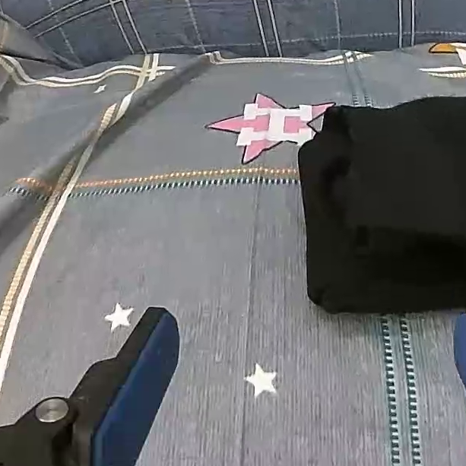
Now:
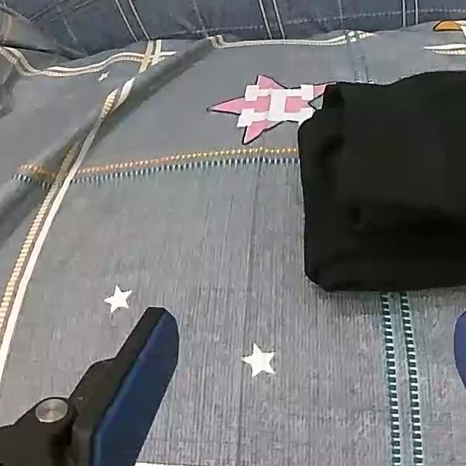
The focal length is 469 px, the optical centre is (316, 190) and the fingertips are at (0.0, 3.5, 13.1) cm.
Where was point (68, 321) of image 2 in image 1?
[67, 339]
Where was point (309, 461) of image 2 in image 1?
out of view
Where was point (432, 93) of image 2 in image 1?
[434, 118]
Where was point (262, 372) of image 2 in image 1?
[264, 392]
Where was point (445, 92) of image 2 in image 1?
[448, 117]
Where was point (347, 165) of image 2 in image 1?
[353, 188]
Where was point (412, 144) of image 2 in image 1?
[417, 171]
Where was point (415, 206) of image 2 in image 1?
[418, 229]
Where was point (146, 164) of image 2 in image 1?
[145, 181]
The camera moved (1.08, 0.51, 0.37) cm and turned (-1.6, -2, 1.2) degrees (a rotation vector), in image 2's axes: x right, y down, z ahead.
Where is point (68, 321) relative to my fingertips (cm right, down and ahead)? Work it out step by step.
Match in image 1: (67, 339)
Lens distortion: large, but it has little effect on this depth
With the camera's turn undone = (67, 339) rotated by (1.6, 2, -1.2) degrees = (93, 327)
Parallax in x = 93 - 68 = 25 px
Pixels from centre = 93 - 316 = -223 px
Depth = (focal length * move right - pixels from centre * move ahead) / parallax = (469 * 1.08 - (-223) * 0.37) / 25 = (506.52 - (-82.51)) / 25 = 589.03 / 25 = 23.6 cm
Right of the camera ≈ -14.3 cm
Down from the camera ≈ 7.6 cm
From the fingertips = (right, down, depth) - fingertips = (-14.3, 7.6, 23.6) - (0.0, 3.5, 13.1) = (-14.3, 4.1, 10.5) cm
Between the fingers? no
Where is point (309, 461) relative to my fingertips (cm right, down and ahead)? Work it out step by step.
Match in image 1: out of view, so can't triangulate
Estimated depth ≈ 19.4 cm
Right of the camera ≈ -0.3 cm
Down from the camera ≈ 12.8 cm
From the fingertips = (right, down, depth) - fingertips = (-0.3, 12.8, 19.4) - (0.0, 3.5, 13.1) = (-0.3, 9.3, 6.3) cm
Between the fingers? no
